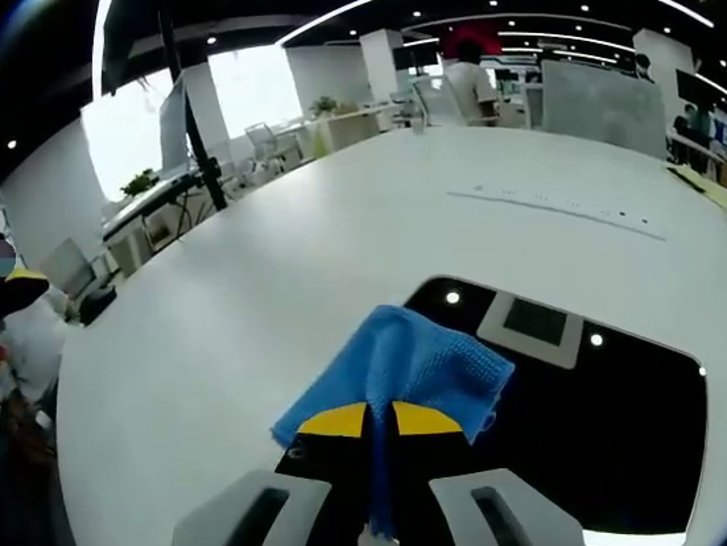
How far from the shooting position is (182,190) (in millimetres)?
495

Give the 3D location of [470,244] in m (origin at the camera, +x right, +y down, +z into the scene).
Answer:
(0.096, -0.026, 0.238)

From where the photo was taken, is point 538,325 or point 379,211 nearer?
point 538,325

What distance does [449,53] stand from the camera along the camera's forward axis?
6.659ft

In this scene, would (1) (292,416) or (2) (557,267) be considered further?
(2) (557,267)

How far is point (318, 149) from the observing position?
138.94 inches

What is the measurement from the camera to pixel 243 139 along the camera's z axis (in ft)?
13.03

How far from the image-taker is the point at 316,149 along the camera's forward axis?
3565 millimetres

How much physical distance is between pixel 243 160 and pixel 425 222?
4629 millimetres

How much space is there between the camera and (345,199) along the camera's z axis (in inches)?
15.70

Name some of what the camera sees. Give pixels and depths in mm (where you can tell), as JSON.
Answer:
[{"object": "blue cleaning cloth", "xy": [413, 363], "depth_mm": 118}, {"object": "rectangular mirror", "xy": [612, 405]}, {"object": "white table", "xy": [322, 247], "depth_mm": 293}, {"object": "monitor stand", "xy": [206, 168]}]

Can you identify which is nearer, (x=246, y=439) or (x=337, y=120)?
(x=246, y=439)

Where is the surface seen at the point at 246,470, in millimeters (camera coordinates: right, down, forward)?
(-64, 107, 113)

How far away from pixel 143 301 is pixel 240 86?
4960 millimetres

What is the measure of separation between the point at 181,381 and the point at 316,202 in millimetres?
322

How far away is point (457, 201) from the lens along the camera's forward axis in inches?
12.52

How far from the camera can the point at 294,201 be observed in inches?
17.79

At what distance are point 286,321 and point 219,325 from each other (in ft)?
0.23
